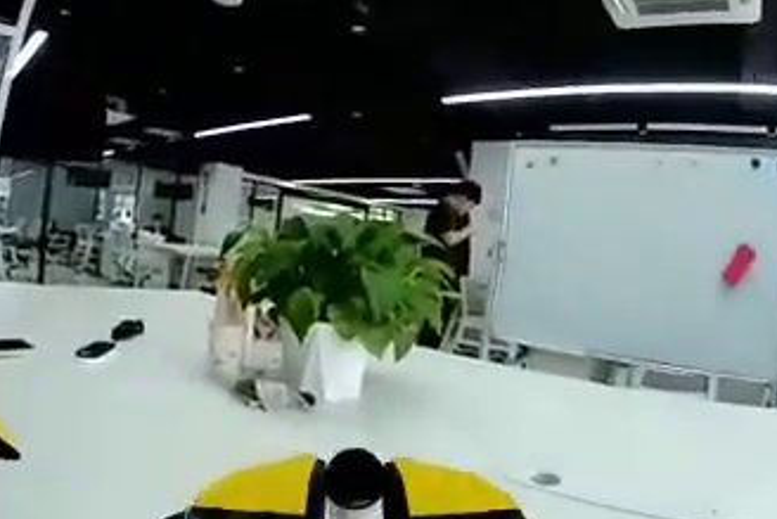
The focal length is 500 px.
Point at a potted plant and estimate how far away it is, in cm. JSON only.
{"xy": [354, 285], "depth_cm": 72.2}
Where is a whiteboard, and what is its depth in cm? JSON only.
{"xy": [621, 235], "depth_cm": 121.2}
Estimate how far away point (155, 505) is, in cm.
38.3
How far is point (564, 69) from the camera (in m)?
3.586
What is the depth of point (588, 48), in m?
3.157
